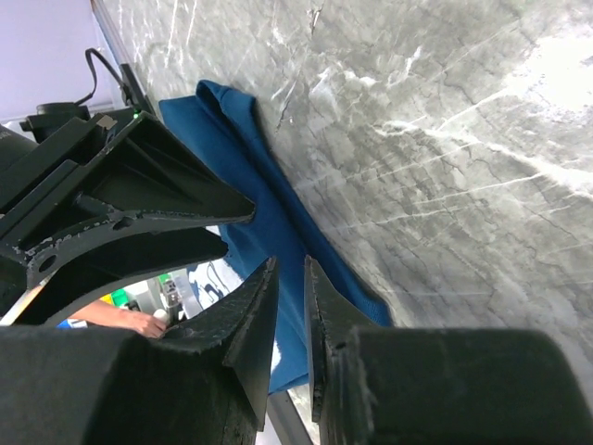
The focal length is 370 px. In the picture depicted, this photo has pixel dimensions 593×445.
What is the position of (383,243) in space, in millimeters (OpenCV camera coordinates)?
(37, 11, 169)

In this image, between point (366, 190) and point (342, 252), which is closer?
point (366, 190)

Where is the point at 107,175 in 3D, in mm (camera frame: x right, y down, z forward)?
(-93, -21, 171)

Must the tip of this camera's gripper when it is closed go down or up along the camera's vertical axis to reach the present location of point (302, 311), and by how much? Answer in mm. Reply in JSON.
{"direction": "down", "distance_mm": 33}

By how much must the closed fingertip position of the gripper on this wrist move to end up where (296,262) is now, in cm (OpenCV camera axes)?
(0.1, 0.6, 6.1)

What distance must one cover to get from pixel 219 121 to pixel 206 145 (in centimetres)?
2.1

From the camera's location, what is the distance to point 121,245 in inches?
8.34

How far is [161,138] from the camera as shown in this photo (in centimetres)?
19.4

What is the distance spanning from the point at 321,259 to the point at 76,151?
136 mm

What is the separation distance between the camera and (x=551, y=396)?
30 mm

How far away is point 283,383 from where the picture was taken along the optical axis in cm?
26.0

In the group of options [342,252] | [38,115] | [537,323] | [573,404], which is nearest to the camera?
[573,404]

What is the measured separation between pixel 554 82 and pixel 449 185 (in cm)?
4.5

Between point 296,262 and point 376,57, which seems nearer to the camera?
point 376,57

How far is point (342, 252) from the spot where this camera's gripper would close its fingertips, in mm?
59

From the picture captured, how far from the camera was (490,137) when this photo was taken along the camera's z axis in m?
0.11

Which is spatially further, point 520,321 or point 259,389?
point 520,321

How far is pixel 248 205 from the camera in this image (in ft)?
0.70

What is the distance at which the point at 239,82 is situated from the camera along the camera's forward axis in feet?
0.80

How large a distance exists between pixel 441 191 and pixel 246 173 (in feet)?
0.43

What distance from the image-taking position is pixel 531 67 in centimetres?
9.4

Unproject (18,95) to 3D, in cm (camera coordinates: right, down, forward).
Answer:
(-55.9, -24.6, 70.7)

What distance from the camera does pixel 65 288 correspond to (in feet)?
0.61

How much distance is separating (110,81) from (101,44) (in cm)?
6.5

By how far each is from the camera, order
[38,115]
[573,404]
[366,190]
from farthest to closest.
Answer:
[38,115], [366,190], [573,404]

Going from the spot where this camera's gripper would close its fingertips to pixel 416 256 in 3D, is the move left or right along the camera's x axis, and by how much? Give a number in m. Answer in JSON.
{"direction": "right", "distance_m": 0.053}

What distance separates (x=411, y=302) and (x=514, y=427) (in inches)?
5.57
